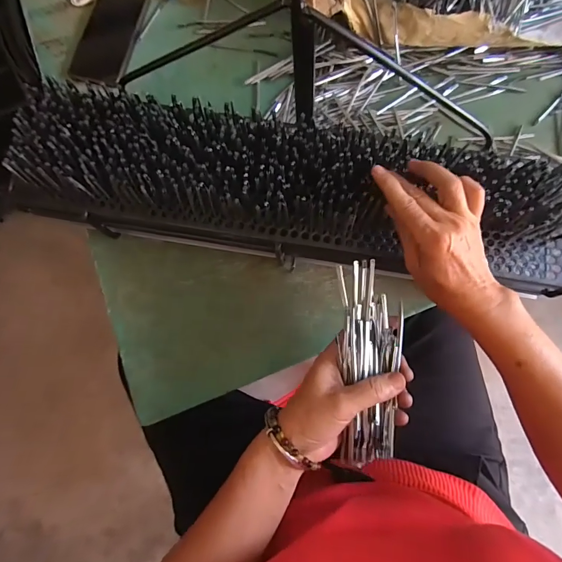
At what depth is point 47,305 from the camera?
3.766ft

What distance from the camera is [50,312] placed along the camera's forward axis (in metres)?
1.145

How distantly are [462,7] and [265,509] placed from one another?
0.627 meters

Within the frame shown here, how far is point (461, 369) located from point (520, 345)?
217mm

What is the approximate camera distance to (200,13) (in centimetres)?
54.7

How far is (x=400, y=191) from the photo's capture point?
0.303 m

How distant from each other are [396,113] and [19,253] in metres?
1.176

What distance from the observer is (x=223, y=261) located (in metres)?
0.474

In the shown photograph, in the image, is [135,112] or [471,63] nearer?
[135,112]

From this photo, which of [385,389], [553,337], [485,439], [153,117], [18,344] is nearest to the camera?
[385,389]

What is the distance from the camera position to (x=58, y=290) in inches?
45.17

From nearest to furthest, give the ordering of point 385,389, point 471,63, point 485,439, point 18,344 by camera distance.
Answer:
point 385,389
point 485,439
point 471,63
point 18,344

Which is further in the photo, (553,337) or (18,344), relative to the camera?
(18,344)

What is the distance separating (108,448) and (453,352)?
37.88 inches

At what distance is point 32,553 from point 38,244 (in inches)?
32.56

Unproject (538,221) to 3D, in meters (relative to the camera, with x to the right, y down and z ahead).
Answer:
(0.248, -0.058, 0.332)

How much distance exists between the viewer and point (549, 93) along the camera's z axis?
487 mm

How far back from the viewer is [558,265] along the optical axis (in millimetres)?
361

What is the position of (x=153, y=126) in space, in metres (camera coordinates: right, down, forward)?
(-0.128, -0.158, 0.378)

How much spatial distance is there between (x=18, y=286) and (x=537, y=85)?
1361 millimetres

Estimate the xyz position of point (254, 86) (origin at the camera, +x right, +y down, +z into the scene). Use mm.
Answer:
(-38, -287, 529)

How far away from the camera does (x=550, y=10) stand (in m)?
0.491
